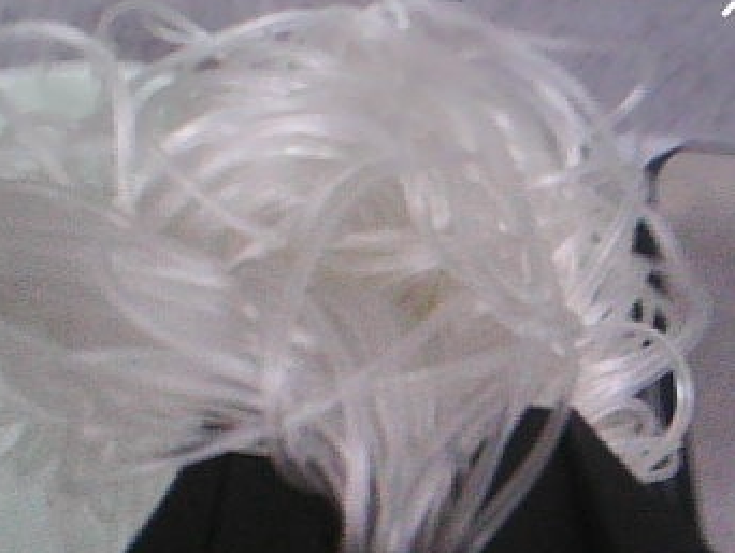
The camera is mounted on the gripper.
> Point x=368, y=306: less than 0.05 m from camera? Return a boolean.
False
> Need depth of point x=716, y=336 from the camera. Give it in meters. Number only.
0.27
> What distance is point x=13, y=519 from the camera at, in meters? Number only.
0.21
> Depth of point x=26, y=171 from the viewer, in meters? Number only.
0.14
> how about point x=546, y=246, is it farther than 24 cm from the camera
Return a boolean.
False
